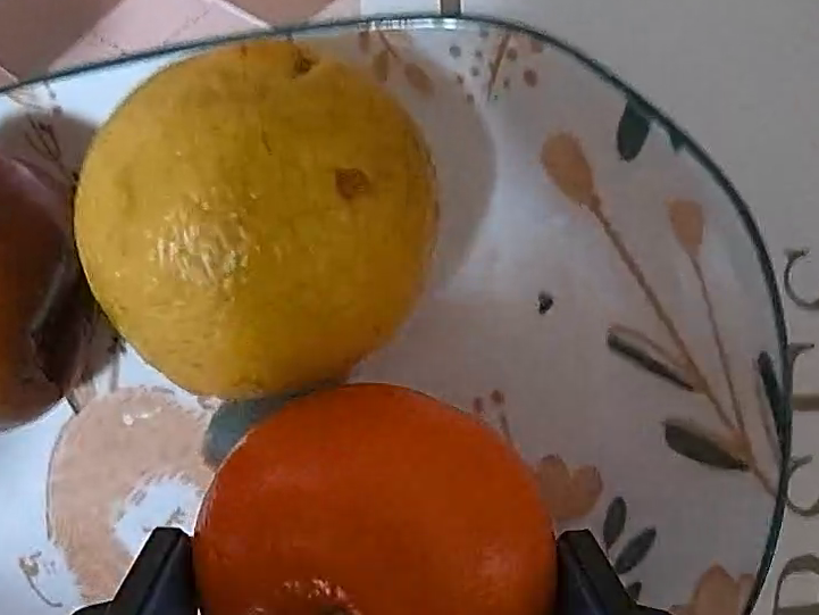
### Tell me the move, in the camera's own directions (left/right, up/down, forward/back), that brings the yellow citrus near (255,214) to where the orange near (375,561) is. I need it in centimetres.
1.6 centimeters right, 4.7 centimeters down and 0.1 centimeters back

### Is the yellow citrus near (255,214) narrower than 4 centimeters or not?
no

